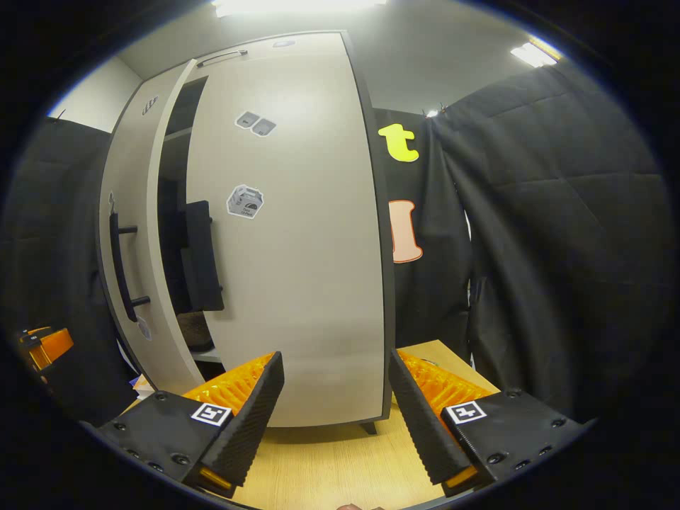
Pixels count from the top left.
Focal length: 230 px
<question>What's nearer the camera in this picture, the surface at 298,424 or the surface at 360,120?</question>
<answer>the surface at 360,120</answer>
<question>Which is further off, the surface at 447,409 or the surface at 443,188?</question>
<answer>the surface at 443,188</answer>
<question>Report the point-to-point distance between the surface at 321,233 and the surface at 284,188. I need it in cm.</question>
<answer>around 7.7 centimetres</answer>
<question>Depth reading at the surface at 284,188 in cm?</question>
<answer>around 25.3 centimetres</answer>
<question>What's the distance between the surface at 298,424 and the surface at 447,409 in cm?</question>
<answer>around 41.9 centimetres</answer>
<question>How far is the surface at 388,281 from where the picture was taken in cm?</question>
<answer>around 29.4 centimetres</answer>
